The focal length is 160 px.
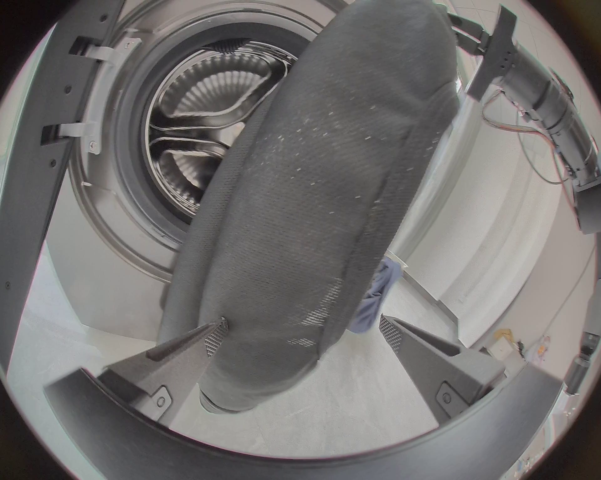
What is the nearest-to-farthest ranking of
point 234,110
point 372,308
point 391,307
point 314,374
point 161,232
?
1. point 161,232
2. point 234,110
3. point 314,374
4. point 372,308
5. point 391,307

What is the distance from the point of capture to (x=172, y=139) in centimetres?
30.2

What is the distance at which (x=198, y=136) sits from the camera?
32.2cm

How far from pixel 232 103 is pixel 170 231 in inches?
14.07

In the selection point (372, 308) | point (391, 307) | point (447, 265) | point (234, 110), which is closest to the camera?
point (234, 110)

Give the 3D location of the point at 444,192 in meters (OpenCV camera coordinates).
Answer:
(1.703, -0.554, 1.480)

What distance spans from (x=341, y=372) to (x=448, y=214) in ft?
7.216

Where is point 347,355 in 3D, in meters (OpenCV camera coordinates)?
(0.179, 0.435, 0.516)

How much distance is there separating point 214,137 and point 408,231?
6.266 ft

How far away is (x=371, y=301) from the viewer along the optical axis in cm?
50.7

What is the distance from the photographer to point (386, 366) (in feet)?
1.742

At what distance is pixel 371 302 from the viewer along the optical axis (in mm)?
506

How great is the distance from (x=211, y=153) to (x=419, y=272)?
2.445m

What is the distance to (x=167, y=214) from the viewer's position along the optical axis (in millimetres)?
179

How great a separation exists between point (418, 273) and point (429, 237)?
0.493 metres

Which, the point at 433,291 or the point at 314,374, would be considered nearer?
the point at 314,374

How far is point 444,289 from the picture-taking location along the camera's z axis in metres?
1.564

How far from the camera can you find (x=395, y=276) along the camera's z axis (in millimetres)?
537

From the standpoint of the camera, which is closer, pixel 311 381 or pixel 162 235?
pixel 162 235

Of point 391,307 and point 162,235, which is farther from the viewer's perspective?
point 391,307

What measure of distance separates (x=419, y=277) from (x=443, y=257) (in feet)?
1.361

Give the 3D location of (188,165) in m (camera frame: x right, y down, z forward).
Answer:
(-0.305, -0.203, 0.366)

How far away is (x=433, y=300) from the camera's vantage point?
1652 millimetres
